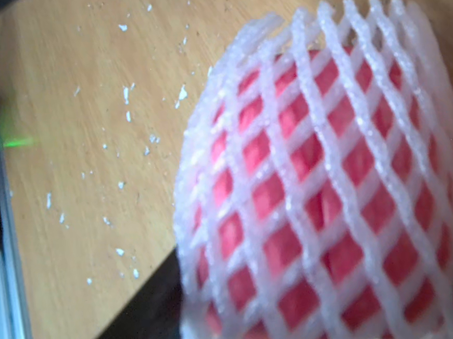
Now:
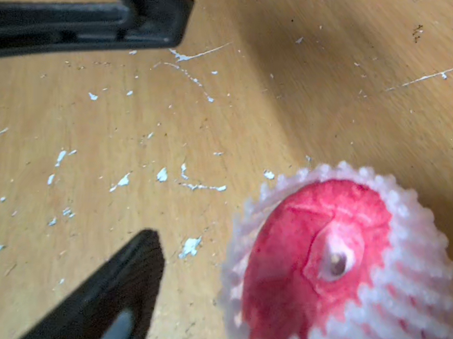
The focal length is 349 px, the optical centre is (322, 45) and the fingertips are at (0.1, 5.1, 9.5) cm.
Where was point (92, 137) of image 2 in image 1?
[140, 65]
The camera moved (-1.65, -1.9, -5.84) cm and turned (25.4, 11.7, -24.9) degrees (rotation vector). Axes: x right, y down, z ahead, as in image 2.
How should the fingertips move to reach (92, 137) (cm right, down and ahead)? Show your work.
Same point in image 1: (140, 65)
Lens distortion: small
Corrected for the turn = (140, 65) rotated by (-25.4, -11.7, 24.9) degrees = (-9, 124)
Parallax in x = -9 − 92 = -101 px
Pixels from centre = -9 − 322 = -331 px
Depth = (focal length × move right − pixels from centre × move ahead) / parallax = (349 × (-1.65) − (-331) × (-5.84)) / (-101) = (-575.85 − 1933.04) / (-101) = -2508.89 / (-101) = 24.8 cm
Right of the camera ≈ -16.3 cm
Down from the camera ≈ 6.1 cm
Offset = (right, down, depth) − fingertips = (-16.3, 6.1, 24.8) − (0.1, 5.1, 9.5) = (-16.4, 1.0, 15.3) cm
Between the fingers? no
